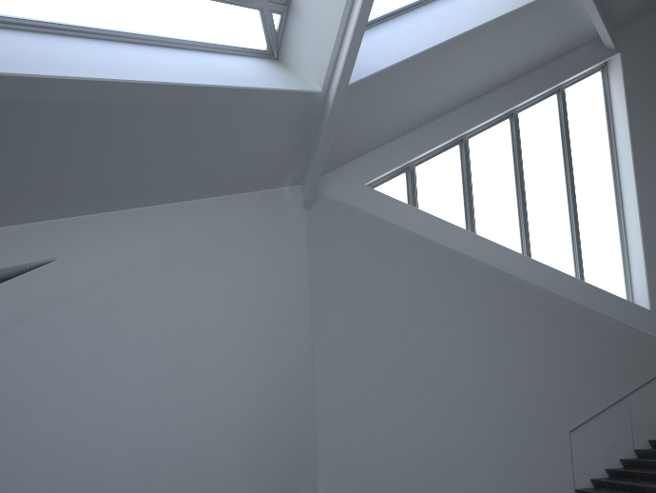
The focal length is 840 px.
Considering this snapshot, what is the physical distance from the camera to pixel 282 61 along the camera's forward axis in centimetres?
1422

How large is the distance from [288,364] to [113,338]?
4.23 metres

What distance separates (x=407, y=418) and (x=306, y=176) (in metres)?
4.77

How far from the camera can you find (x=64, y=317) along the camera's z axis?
9.96 metres

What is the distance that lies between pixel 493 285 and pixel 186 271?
691 centimetres

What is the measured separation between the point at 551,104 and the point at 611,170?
6.66 ft

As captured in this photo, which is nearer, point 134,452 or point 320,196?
point 134,452

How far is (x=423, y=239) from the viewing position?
1629 centimetres

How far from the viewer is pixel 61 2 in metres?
9.90

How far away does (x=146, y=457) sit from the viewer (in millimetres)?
10821

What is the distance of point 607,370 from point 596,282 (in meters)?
2.09

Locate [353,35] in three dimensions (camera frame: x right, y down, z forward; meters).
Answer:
(0.39, -3.21, 13.02)

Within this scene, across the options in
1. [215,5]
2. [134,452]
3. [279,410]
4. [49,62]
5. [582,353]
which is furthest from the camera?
[582,353]

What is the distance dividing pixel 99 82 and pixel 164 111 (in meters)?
1.39

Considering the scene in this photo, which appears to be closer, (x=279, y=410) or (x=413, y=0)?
(x=279, y=410)

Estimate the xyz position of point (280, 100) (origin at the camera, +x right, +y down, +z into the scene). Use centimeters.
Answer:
(-72, -223, 1304)

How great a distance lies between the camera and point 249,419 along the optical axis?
1298 centimetres

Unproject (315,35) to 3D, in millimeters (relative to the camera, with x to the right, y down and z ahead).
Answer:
(-199, -3327, 13517)

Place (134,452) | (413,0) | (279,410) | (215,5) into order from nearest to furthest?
(134,452), (215,5), (279,410), (413,0)

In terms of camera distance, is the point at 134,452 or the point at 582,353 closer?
the point at 134,452

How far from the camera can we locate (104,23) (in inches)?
419

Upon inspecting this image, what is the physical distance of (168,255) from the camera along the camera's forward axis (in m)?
11.9

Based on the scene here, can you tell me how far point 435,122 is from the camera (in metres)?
17.0
